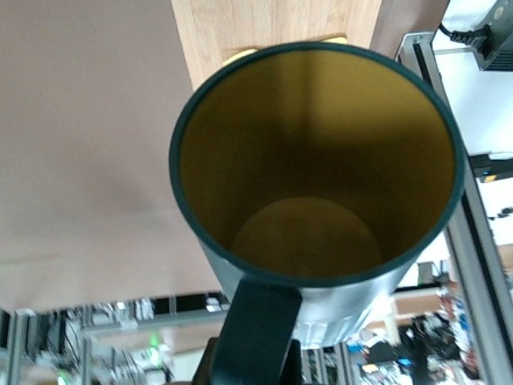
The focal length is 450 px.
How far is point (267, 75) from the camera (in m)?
0.16
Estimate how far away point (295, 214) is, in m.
0.22
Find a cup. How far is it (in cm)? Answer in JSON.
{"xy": [314, 146], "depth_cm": 19.4}
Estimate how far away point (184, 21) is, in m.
0.52
